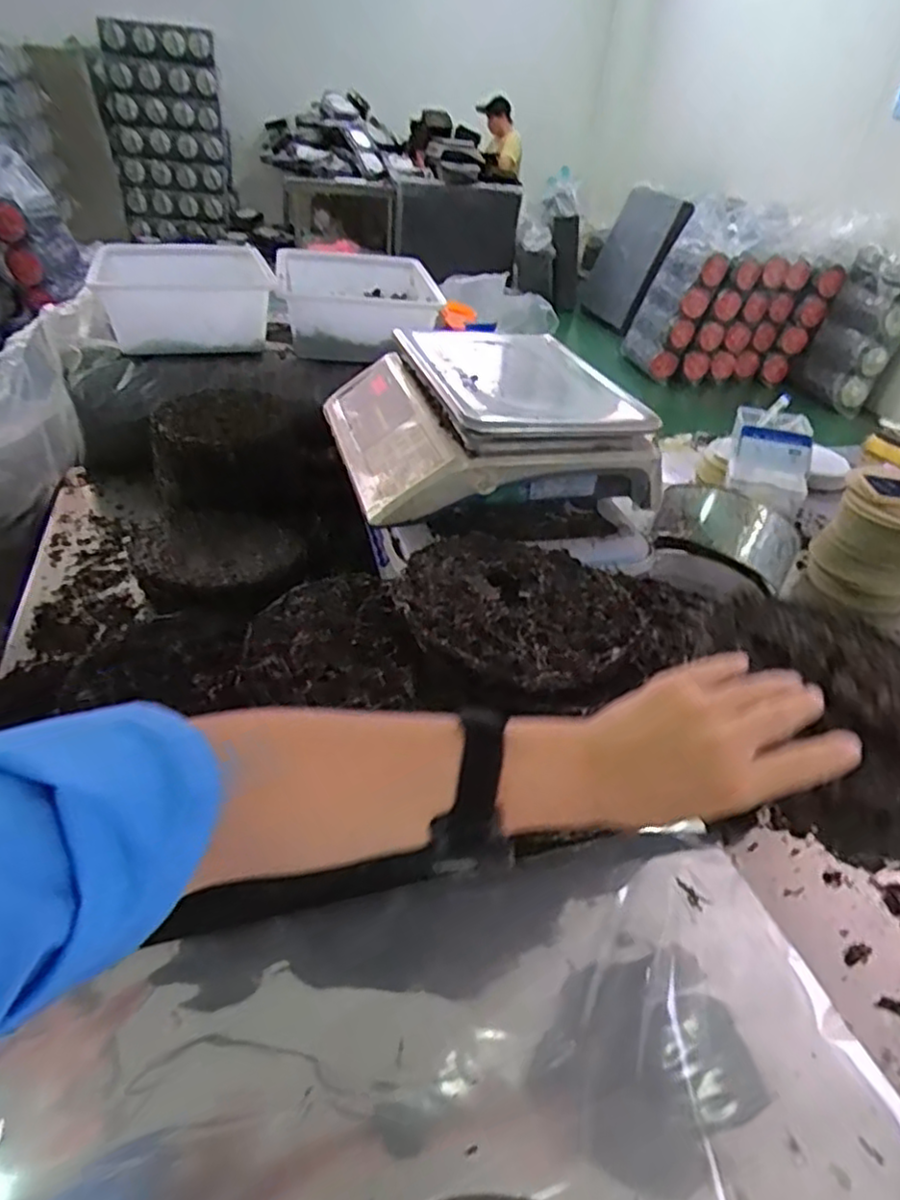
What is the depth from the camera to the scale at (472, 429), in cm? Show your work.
Edge pixels: (332, 437), (658, 418)
Actual size parallel to the image plane ≈ 40.1 cm
Size in the image = sqrt((658 - 332)^2 + (437 - 418)^2) = 327 px
Focal length ≈ 700 px
Depth = focal length * actual size / size in the image = 700 * 40.1 / 327 = 85.8 cm
